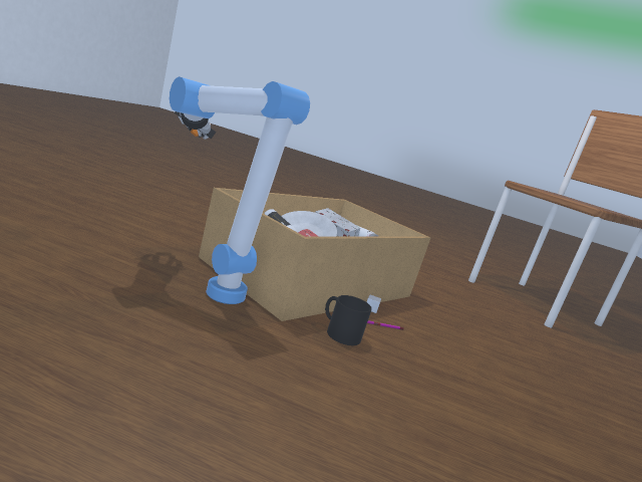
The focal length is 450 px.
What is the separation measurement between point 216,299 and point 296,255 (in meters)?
0.23

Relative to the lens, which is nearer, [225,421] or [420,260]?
[225,421]

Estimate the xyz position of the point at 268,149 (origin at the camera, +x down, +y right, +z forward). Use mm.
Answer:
(-205, -118, 997)

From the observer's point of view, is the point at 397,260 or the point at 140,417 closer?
the point at 140,417

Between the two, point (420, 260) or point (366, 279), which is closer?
point (366, 279)

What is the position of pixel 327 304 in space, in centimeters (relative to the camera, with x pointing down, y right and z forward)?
(16.4, 1.7, 114.8)

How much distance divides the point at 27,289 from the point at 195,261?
0.46 m

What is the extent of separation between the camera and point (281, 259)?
110.1 centimetres

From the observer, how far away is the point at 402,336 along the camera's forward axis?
47.76 inches

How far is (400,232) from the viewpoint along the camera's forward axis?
1.55 metres

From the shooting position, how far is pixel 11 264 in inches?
39.32

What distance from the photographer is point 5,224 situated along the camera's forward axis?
1190mm

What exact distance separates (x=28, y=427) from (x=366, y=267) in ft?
2.87

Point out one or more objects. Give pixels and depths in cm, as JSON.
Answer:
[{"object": "mug", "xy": [347, 319], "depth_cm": 106.2}]

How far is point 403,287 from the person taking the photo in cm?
148.8

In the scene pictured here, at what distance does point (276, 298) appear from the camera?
1.11 m

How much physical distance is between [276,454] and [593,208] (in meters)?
1.41

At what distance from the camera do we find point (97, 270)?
108.6 cm
